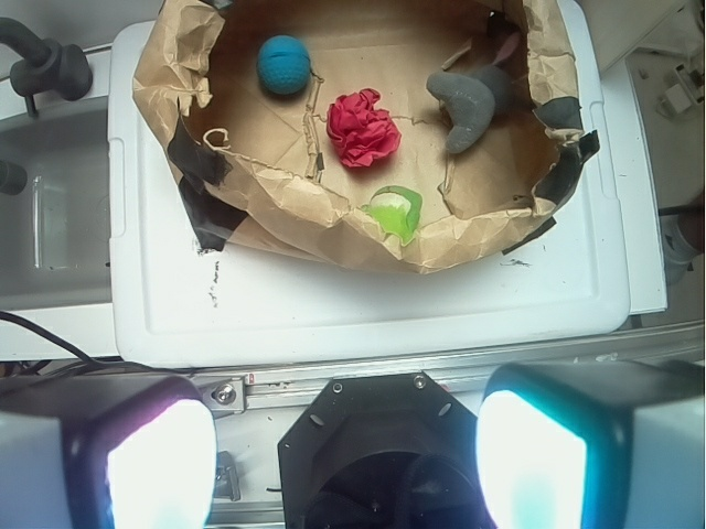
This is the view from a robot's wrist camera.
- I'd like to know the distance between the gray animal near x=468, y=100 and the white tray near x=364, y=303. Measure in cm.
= 16
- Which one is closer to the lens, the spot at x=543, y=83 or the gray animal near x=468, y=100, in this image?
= spot at x=543, y=83
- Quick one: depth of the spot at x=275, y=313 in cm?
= 28
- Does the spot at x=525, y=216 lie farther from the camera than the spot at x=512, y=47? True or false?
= false
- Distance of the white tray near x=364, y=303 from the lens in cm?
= 28
